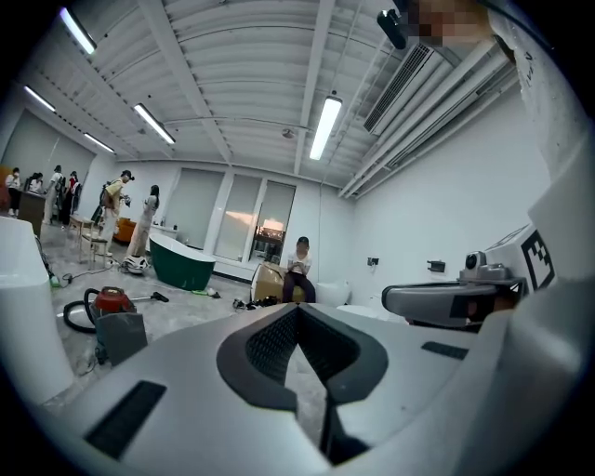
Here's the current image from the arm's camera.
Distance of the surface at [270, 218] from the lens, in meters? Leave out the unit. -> 3.43
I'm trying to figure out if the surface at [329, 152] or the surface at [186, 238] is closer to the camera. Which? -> surface at [329, 152]
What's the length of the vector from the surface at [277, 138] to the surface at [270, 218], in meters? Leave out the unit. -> 1.82
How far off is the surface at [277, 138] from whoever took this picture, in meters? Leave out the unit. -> 2.38
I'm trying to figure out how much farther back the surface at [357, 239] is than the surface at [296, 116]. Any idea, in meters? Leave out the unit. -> 1.16
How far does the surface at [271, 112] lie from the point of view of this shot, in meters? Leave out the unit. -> 1.76
